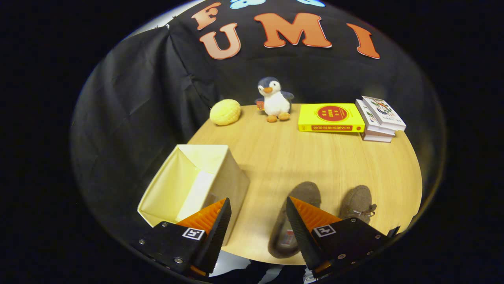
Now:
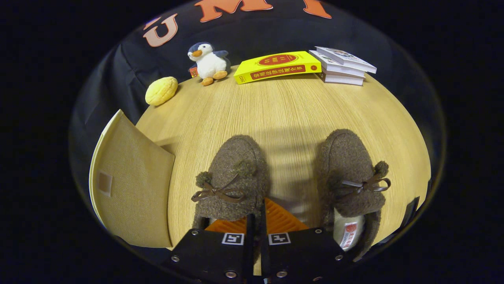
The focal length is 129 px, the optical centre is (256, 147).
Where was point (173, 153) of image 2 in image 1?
[249, 179]
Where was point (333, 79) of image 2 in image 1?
[370, 137]
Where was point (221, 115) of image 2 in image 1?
[289, 158]
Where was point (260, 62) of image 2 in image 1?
[318, 113]
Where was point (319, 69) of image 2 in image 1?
[362, 129]
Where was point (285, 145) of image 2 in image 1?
[329, 189]
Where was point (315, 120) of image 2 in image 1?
[349, 173]
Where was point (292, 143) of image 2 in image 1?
[333, 188]
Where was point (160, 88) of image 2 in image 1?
[227, 112]
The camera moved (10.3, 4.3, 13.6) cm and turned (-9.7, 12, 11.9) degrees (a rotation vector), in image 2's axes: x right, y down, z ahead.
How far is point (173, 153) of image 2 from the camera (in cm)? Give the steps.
Match in image 1: (249, 179)
Lens distortion: too large to triangulate
Depth by eye: about 26.2 cm
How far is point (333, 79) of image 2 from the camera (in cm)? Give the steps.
Match in image 1: (370, 137)
Lens distortion: too large to triangulate
Depth by eye: about 28.0 cm
